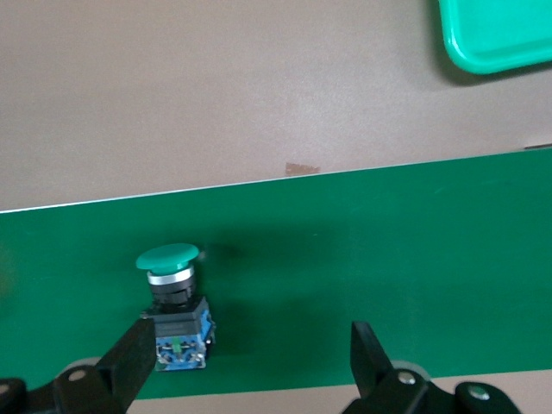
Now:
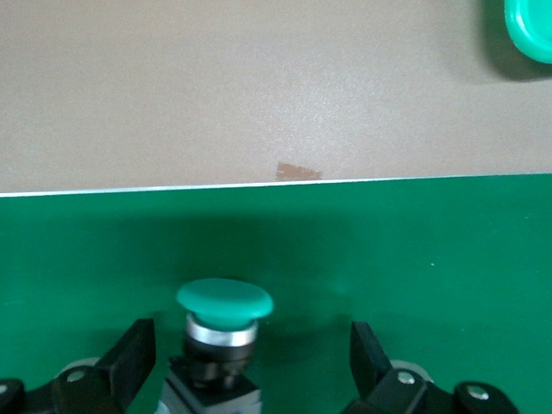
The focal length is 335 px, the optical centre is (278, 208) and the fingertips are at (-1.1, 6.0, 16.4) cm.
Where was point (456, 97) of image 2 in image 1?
[418, 102]
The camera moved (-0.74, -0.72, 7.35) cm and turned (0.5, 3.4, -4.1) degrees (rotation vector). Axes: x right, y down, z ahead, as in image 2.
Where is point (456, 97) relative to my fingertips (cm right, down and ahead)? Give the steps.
In image 1: (418, 102)
Lens distortion: small
With the camera's turn undone = (418, 102) rotated by (-0.5, -3.4, 4.1) degrees = (402, 117)
Shift in x = 402 - 456 = -54 px
Pixels from centre = 402 - 278 = 124 px
Depth = (focal length · move right - pixels from centre · move ahead) / shift = (335 · (-0.74) - 124 · 7.35) / (-54) = (-247.9 - 911.4) / (-54) = -1159.3 / (-54) = 21.5 cm
Right of the camera ≈ 11.6 cm
Down from the camera ≈ -7.2 cm
From the fingertips = (right, down, depth) - fingertips = (11.6, -7.2, 21.5) - (-1.1, 6.0, 16.4) = (12.7, -13.2, 5.1) cm
Between the fingers? no
